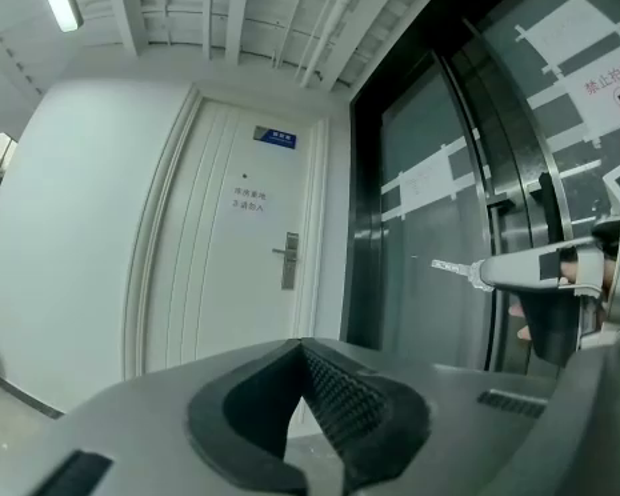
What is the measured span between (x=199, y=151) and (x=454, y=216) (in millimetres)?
1384

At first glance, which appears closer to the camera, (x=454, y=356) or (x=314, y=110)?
(x=454, y=356)

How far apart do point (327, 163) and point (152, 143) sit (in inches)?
43.76

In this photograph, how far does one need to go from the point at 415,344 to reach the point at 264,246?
91.1 cm

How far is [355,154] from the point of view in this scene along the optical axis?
1282 mm

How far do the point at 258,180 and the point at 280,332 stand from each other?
0.910m

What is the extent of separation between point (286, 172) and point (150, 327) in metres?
1.209

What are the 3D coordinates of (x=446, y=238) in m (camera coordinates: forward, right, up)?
(0.741, 0.556, 0.038)

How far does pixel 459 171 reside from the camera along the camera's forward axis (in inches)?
27.17

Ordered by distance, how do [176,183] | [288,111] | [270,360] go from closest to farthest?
[270,360], [176,183], [288,111]

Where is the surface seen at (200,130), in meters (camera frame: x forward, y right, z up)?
(1.069, -0.696, 0.758)

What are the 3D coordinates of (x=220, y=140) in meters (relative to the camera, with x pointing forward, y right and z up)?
(1.106, -0.560, 0.680)

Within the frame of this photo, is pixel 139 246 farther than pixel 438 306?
Yes

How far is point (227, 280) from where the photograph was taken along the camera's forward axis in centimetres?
103.9

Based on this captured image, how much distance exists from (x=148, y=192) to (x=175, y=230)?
26.0 cm

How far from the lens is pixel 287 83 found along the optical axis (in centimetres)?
128.8

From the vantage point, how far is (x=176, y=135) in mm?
971

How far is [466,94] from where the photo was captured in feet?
2.063

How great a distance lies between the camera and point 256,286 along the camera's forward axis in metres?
1.087

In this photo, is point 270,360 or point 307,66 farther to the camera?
point 307,66

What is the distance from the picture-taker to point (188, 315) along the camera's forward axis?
0.947m

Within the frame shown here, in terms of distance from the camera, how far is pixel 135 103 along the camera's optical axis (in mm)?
884

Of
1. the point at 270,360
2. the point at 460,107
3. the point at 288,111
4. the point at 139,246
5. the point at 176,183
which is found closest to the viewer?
the point at 270,360
